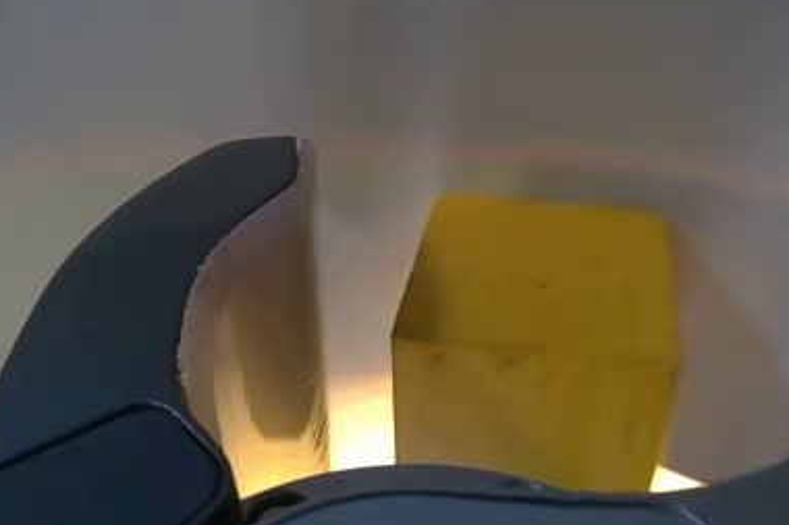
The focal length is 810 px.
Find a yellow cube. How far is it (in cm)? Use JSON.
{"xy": [536, 320], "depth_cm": 11.6}
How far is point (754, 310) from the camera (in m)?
0.14
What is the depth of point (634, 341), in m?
0.11
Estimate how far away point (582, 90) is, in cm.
13.1
